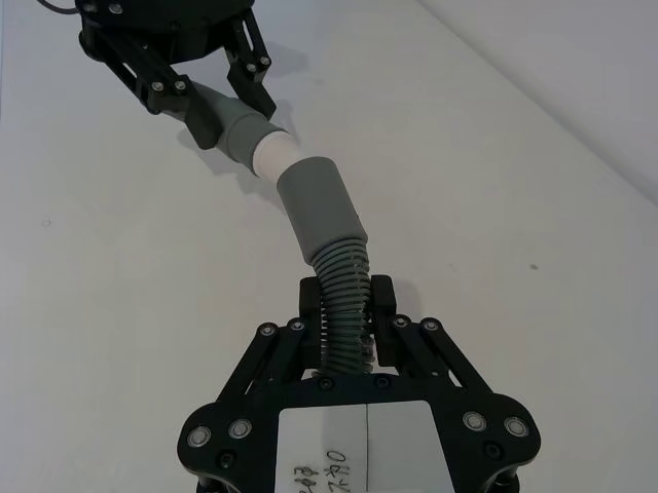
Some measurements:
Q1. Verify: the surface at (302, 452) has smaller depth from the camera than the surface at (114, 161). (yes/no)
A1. yes

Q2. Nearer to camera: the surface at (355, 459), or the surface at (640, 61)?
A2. the surface at (355, 459)

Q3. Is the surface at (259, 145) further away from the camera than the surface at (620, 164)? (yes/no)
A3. no

